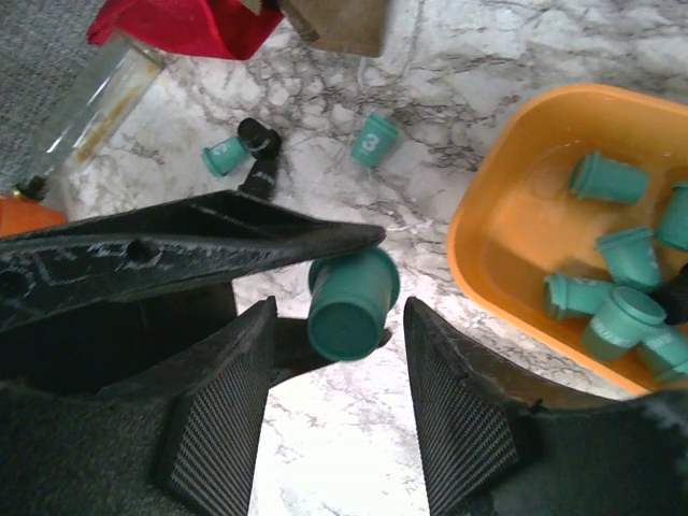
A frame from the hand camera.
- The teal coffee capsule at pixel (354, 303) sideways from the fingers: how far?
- 8 millimetres right
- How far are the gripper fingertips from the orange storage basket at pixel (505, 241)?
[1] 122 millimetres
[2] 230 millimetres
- 2
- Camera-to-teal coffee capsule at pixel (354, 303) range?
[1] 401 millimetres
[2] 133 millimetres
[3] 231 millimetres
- 2
